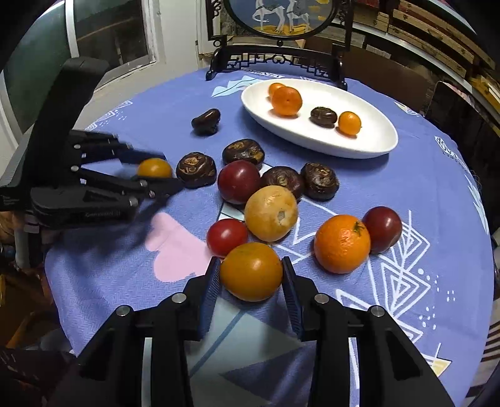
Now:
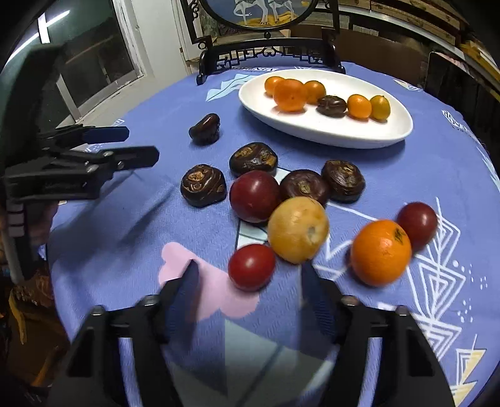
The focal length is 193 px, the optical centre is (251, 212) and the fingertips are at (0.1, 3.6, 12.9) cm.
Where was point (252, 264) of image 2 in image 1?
[227, 236]
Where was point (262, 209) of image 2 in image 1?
[243, 193]
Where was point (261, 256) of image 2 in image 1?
[236, 232]
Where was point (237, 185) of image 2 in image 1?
[225, 170]
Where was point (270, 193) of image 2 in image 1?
[252, 181]
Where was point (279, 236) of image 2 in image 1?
[253, 215]
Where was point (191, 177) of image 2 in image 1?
[187, 161]
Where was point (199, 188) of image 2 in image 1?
[193, 171]
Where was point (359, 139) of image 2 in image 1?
[342, 148]
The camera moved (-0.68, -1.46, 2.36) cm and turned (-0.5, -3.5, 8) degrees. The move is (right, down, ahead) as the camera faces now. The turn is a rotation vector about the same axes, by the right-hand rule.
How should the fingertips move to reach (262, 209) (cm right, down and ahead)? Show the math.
Same point in image 1: (243, 193)
Lens distortion: small
Without the rotation = (243, 193) rotated by (0.5, 3.5, -8) degrees = (252, 192)
Shift in y = 192 - 209 = -17 px
Pixels from centre = 192 - 212 = -20 px
Depth = (focal length × move down - pixels from centre × move ahead) / shift = (193 × (-1.46) - (-20) × 2.36) / (-17) = (-281.78 - (-47.2)) / (-17) = -234.58 / (-17) = 13.8 cm
Right of the camera = (x - centre x) × depth / focal length = (262 - 251) × 13.8 / 193 = 0.8 cm
Down from the camera = (y - centre y) × depth / focal length = (209 - 212) × 13.8 / 193 = -0.2 cm
Offset = (right, down, depth) - fingertips = (0.8, -0.2, 13.8) - (0.1, 3.6, 12.9) = (0.7, -3.8, 0.9) cm
Between the fingers? no
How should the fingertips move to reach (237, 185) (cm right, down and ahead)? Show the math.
Same point in image 1: (225, 170)
Lens distortion: small
Without the rotation = (225, 170) rotated by (0.5, 3.5, -8) degrees = (231, 172)
Shift in y = 172 - 185 = -13 px
Pixels from centre = 172 - 212 = -40 px
Depth = (focal length × move down - pixels from centre × move ahead) / shift = (193 × (-1.46) - (-40) × 2.36) / (-13) = (-281.78 - (-94.4)) / (-13) = -187.38 / (-13) = 14.4 cm
Right of the camera = (x - centre x) × depth / focal length = (237 - 251) × 14.4 / 193 = -1.0 cm
Down from the camera = (y - centre y) × depth / focal length = (185 - 212) × 14.4 / 193 = -2.0 cm
Offset = (right, down, depth) - fingertips = (-1.0, -2.0, 14.4) - (0.1, 3.6, 12.9) = (-1.1, -5.6, 1.5) cm
Between the fingers? no
